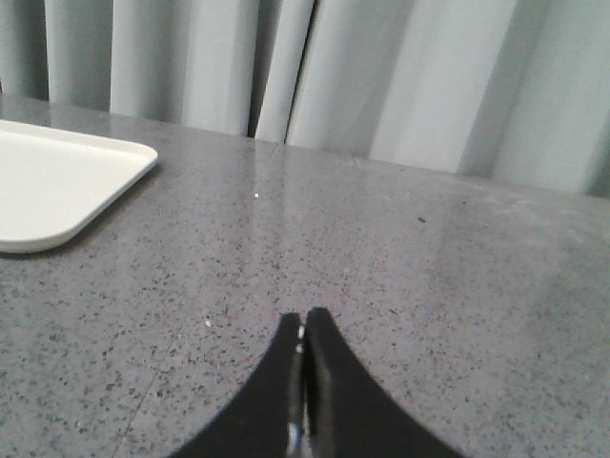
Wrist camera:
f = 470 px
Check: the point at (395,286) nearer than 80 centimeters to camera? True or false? True
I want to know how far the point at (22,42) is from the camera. 60.9 centimeters
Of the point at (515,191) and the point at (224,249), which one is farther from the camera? The point at (515,191)
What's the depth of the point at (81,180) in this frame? 40.6 centimeters
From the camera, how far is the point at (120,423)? 19.4 centimeters
